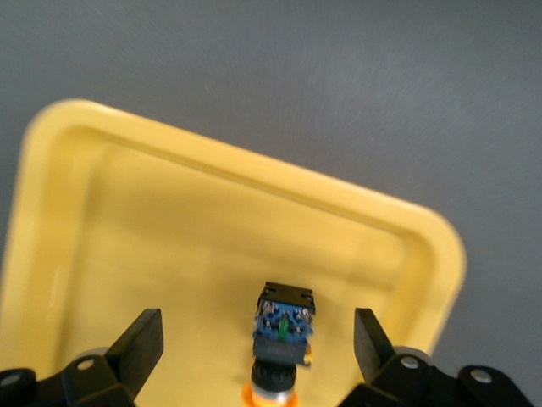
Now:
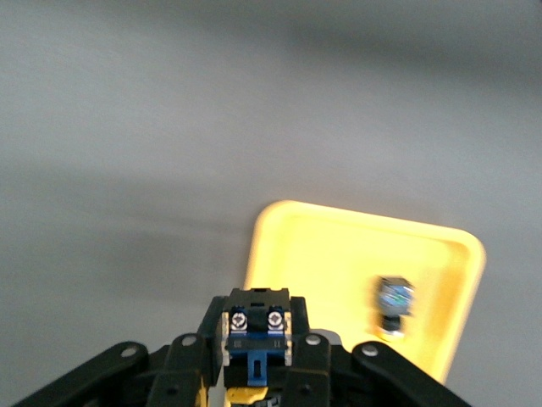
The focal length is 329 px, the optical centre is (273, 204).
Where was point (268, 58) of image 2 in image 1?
out of view
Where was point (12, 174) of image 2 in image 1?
out of view
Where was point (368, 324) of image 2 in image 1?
[247, 369]
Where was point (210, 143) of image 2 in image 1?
out of view
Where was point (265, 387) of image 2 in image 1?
out of view
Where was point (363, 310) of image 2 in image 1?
[239, 343]
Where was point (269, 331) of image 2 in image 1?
moved
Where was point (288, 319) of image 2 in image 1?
moved
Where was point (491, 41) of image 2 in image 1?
out of view
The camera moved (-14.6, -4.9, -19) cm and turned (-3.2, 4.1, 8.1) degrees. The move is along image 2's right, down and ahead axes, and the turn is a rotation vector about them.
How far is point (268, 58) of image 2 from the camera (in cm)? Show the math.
Same point in image 1: out of view, so can't triangulate
Estimated depth ≈ 35.8 cm
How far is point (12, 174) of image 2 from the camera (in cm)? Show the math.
Same point in image 1: out of view, so can't triangulate
Estimated depth ≈ 38.2 cm
